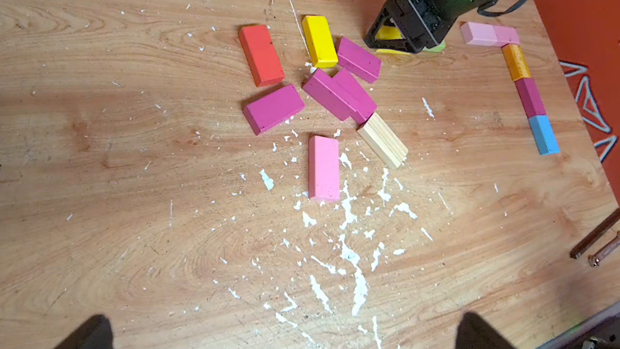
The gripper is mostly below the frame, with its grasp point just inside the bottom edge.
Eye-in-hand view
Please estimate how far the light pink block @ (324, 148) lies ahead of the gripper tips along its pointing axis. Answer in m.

Roughly 0.249 m.

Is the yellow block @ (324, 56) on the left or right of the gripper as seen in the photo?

Right, I think.

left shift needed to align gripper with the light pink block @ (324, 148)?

nope

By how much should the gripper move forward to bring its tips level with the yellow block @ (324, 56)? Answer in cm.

32.5 cm ahead.

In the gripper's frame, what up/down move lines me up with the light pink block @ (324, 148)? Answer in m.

Move the gripper 0.081 m down.

